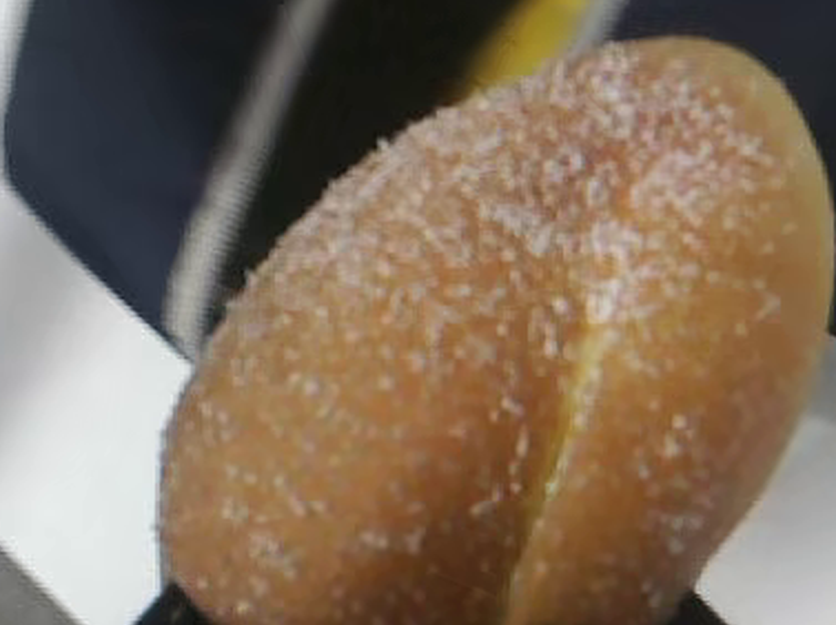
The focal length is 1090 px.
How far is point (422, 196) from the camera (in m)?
0.10
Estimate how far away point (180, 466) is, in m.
0.11
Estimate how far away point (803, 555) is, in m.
0.35
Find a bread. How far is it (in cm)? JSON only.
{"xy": [493, 444], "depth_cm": 9.6}
